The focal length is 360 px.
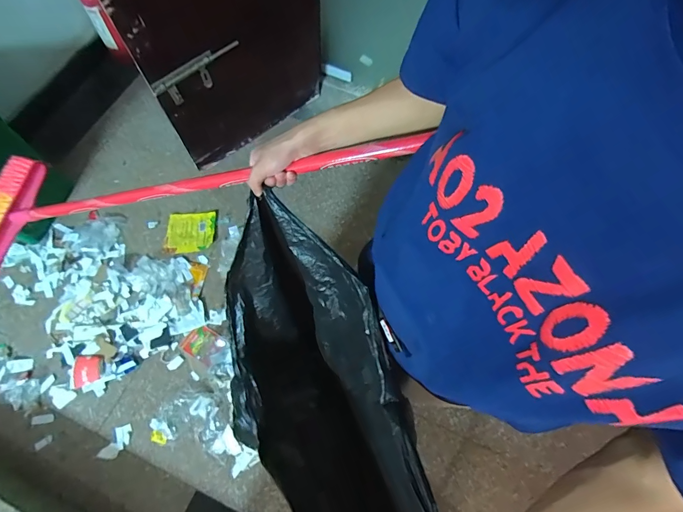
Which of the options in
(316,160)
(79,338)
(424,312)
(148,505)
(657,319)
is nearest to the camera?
(657,319)

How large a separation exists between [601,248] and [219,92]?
4.851ft

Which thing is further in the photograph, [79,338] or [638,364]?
[79,338]

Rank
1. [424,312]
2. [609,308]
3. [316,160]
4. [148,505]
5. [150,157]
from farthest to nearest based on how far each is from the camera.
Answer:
[150,157], [148,505], [316,160], [424,312], [609,308]

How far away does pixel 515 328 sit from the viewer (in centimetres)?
28.8

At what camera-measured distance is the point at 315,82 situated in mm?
1794

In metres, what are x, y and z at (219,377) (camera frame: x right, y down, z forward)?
(-0.446, 0.446, 1.335)

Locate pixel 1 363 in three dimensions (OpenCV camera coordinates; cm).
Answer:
(-123.1, 38.8, 131.7)

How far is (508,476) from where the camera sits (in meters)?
1.260

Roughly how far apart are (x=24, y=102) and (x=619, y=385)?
2.116 metres

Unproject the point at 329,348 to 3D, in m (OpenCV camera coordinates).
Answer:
(-0.023, 0.186, 0.732)

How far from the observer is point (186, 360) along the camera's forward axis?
4.438ft

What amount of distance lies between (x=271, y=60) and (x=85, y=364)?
4.520ft

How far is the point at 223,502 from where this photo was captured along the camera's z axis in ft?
4.007

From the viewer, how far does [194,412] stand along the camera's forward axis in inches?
50.89

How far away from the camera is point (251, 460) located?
125.4cm

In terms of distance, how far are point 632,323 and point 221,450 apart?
136.4 cm

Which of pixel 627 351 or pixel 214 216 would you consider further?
pixel 214 216

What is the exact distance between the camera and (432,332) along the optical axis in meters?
0.395

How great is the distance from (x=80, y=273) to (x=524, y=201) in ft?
5.451

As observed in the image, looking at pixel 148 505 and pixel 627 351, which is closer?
pixel 627 351

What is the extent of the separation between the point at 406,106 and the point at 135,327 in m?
1.322

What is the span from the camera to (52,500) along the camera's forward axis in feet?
3.878
